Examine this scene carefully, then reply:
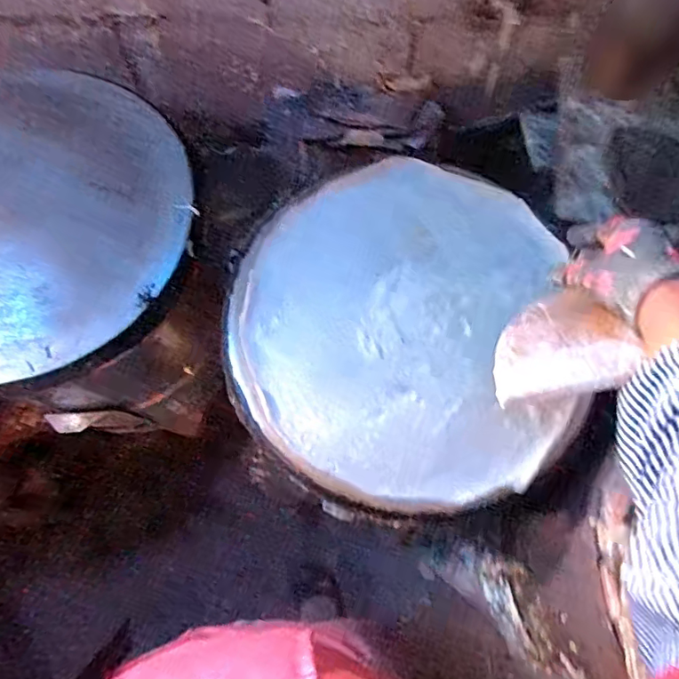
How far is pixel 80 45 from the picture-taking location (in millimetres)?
689

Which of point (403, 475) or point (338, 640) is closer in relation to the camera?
point (403, 475)

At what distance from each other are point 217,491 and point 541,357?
2.540ft

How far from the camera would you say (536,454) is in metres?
0.484

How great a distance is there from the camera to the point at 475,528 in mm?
833

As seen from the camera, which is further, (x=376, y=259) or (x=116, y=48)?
(x=116, y=48)

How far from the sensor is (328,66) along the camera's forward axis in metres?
0.730

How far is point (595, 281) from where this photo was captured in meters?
0.410

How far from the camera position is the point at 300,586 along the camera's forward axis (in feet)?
3.343

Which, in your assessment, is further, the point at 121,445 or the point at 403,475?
the point at 121,445

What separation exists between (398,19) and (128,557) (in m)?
1.001

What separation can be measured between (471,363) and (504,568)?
35.5cm

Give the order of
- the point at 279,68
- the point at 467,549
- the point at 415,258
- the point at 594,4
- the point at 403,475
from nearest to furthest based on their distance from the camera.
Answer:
the point at 403,475, the point at 415,258, the point at 594,4, the point at 279,68, the point at 467,549

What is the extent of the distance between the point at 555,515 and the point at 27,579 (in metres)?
0.866

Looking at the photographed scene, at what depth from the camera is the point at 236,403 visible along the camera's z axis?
51.3 centimetres

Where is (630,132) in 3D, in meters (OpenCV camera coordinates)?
(0.365, -0.259, 0.645)

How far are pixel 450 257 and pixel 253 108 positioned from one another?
440mm

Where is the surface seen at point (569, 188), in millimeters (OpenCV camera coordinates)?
(278, -182, 622)

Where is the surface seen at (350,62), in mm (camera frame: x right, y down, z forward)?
(16, -392, 729)

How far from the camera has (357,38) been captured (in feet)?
2.287

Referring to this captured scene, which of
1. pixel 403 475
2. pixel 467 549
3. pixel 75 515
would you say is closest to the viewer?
pixel 403 475

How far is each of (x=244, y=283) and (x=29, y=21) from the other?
19.37 inches

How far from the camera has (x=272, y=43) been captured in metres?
0.701
